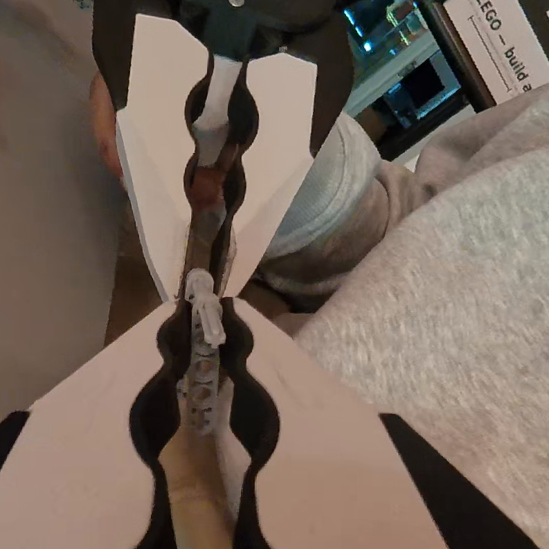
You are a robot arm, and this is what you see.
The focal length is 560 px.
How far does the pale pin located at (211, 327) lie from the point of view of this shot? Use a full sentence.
The pale pin located at (211, 327) is at a depth of 5.2 inches.

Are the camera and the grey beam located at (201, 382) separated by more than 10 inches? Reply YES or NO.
NO.

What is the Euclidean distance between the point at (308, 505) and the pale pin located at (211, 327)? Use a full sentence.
Measured in 3D, the distance from the point at (308, 505) to the pale pin located at (211, 327) is 2.5 inches.

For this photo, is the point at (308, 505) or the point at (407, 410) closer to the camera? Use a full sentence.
The nearer to the camera, of the point at (308, 505) and the point at (407, 410), is the point at (308, 505).

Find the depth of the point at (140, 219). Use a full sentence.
The estimated depth of the point at (140, 219) from the camera is 6.5 inches.

